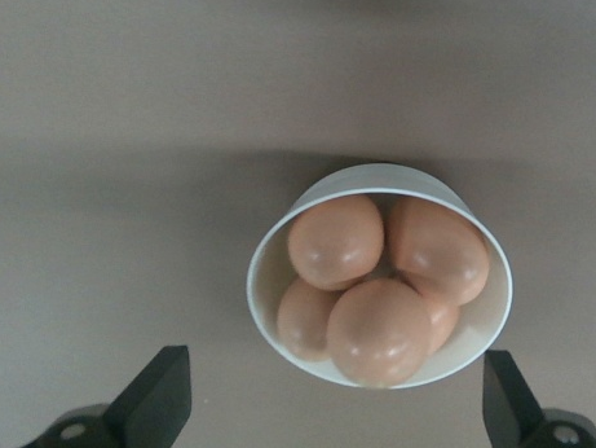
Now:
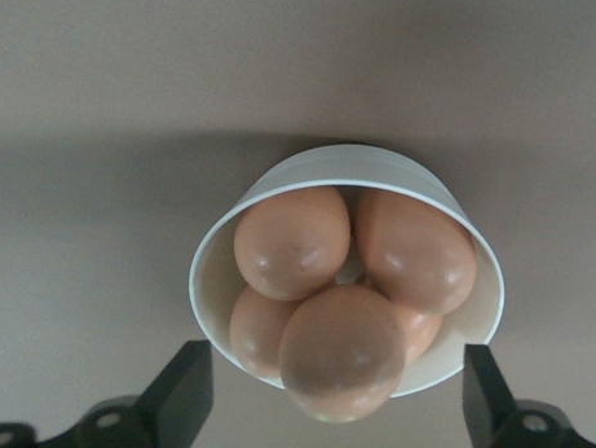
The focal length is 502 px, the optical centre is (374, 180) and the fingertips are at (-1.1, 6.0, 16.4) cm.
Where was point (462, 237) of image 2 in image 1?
[477, 239]
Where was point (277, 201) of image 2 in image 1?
[324, 206]
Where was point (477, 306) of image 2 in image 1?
[488, 303]
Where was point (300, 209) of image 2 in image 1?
[343, 213]
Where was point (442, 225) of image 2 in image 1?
[461, 228]
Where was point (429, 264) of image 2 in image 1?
[450, 262]
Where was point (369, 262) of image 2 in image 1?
[399, 260]
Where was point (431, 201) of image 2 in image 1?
[450, 206]
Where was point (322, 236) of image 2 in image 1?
[362, 236]
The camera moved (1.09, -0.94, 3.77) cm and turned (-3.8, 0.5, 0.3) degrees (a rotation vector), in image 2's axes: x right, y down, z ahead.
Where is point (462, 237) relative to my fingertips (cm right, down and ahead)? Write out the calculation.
In image 1: (477, 239)
Lens distortion: small
Without the rotation = (477, 239) rotated by (3.8, -0.5, -0.3) degrees = (472, 205)
Shift in y = 205 - 237 = -32 px
Pixels from centre = 205 - 180 = 25 px
Depth = (focal length × move down - pixels from centre × move ahead) / shift = (502 × (-0.94) - 25 × 3.77) / (-32) = (-471.88 - 94.25) / (-32) = -566.13 / (-32) = 17.7 cm
Right of the camera = (x - centre x) × depth / focal length = (462 - 374) × 17.7 / 502 = 3.1 cm
Down from the camera = (y - centre y) × depth / focal length = (237 - 180) × 17.7 / 502 = 2.0 cm
From the fingertips = (right, down, depth) - fingertips = (3.1, 2.0, 17.7) - (-1.1, 6.0, 16.4) = (4.2, -4.0, 1.3) cm
Between the fingers? no
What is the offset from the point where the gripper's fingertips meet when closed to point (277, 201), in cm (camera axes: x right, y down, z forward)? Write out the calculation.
In image 1: (324, 206)
Lens distortion: small
Without the rotation = (324, 206) rotated by (3.8, -0.5, -0.3) degrees = (320, 173)
Shift in x = 320 - 277 = 43 px
Pixels from centre = 320 - 374 = -54 px
Depth = (focal length × move right - pixels from centre × move ahead) / shift = (502 × 1.09 - (-54) × 3.77) / 43 = (547.18 - (-203.58)) / 43 = 750.76 / 43 = 17.5 cm
Right of the camera = (x - centre x) × depth / focal length = (277 - 374) × 17.5 / 502 = -3.4 cm
Down from the camera = (y - centre y) × depth / focal length = (201 - 180) × 17.5 / 502 = 0.7 cm
From the fingertips = (right, down, depth) - fingertips = (-3.4, 0.7, 17.5) - (-1.1, 6.0, 16.4) = (-2.3, -5.3, 1.1) cm
Between the fingers? no
